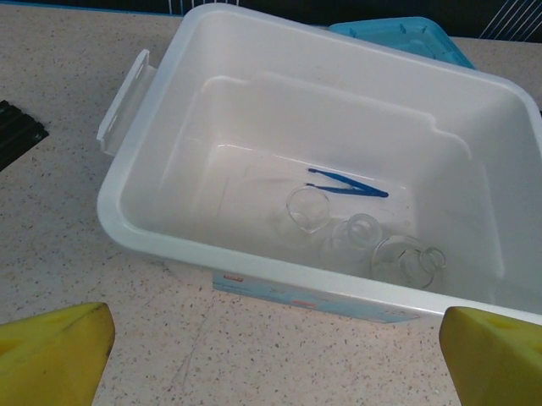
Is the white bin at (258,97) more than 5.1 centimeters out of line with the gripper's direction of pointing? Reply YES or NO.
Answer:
NO
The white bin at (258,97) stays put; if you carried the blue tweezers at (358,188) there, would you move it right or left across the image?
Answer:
Left
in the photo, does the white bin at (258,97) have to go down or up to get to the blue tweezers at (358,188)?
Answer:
Down
